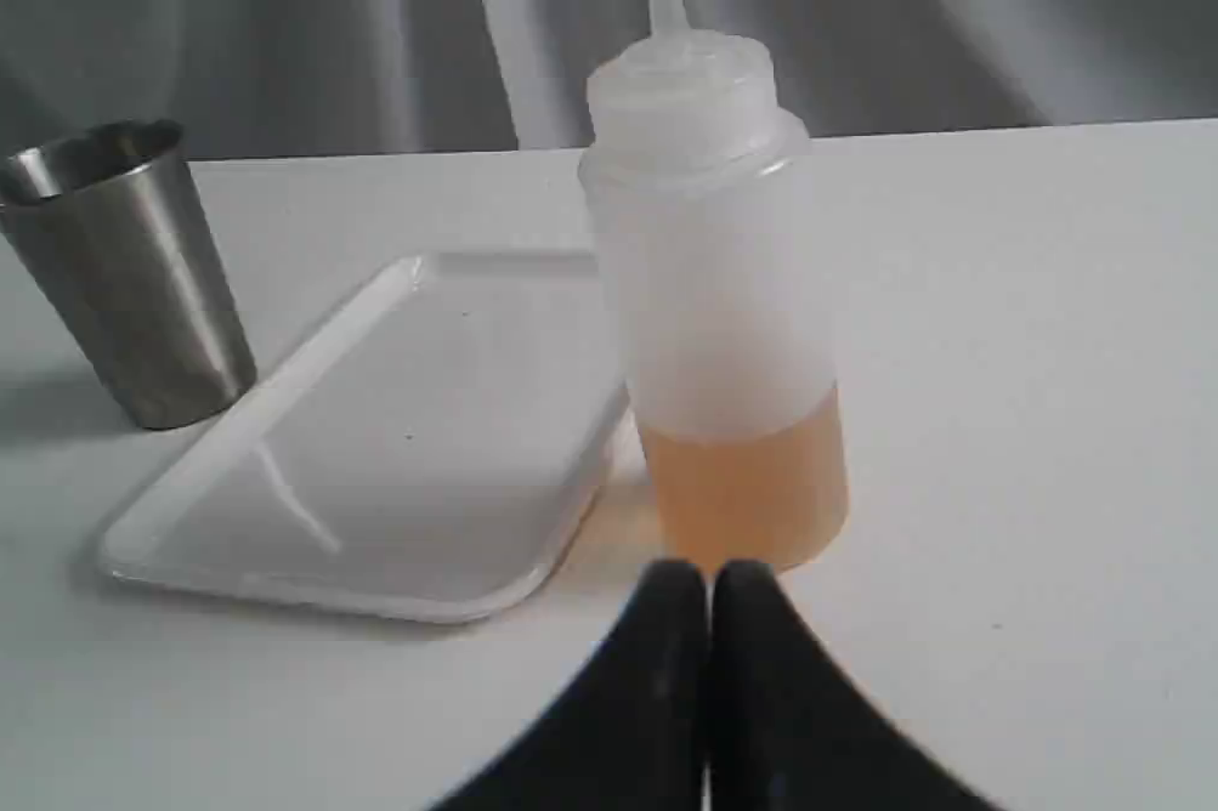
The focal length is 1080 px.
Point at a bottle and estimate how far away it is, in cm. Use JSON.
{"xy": [714, 289], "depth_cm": 30.6}
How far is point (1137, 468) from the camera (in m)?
0.39
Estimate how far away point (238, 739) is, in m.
0.34
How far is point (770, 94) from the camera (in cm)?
30.1
